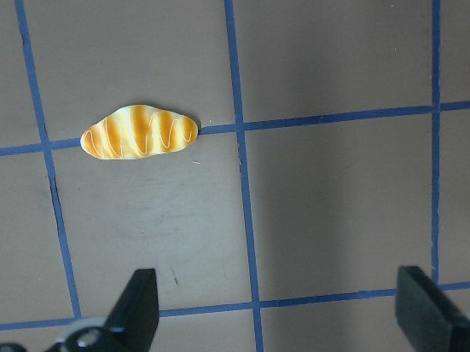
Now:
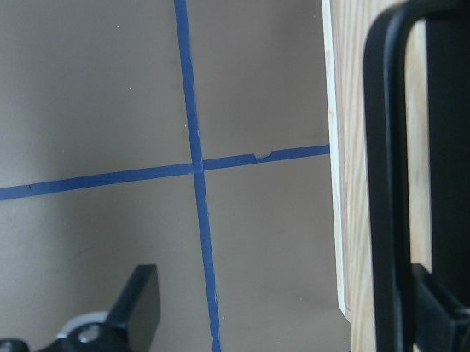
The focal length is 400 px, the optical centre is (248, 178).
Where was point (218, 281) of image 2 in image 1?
[441, 198]
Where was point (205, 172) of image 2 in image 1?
[441, 112]
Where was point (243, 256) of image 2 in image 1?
[462, 181]
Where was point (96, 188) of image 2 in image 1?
[364, 120]
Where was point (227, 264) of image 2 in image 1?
[449, 186]
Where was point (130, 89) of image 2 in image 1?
[394, 49]
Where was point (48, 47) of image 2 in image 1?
[345, 21]
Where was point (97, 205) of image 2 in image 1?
[363, 133]
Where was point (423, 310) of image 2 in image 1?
on the gripper
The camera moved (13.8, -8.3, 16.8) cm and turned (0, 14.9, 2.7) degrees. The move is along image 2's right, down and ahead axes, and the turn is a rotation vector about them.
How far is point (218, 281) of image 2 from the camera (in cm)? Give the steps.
In image 1: (441, 198)
Lens distortion: small
Corrected for the turn = (441, 198) rotated by (0, -14.9, -2.7) degrees = (325, 190)
Shift in x = 325 - 218 = 107 px
Pixels from centre = 325 - 248 = 77 px
Depth = (focal length · move right - pixels from centre · move ahead) / shift = (400 · 13.8 - 77 · 16.8) / 107 = (5520 - 1293.6) / 107 = 4226.4 / 107 = 39.5 cm
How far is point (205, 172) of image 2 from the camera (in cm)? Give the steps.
In image 1: (441, 112)
Lens distortion: small
Corrected for the turn = (441, 112) rotated by (0, -14.9, -2.7) degrees = (322, 111)
Shift in x = 322 - 205 = 117 px
Pixels from centre = 322 - 248 = 74 px
Depth = (focal length · move right - pixels from centre · move ahead) / shift = (400 · 13.8 - 74 · 16.8) / 117 = (5520 - 1243.2) / 117 = 4276.8 / 117 = 36.6 cm
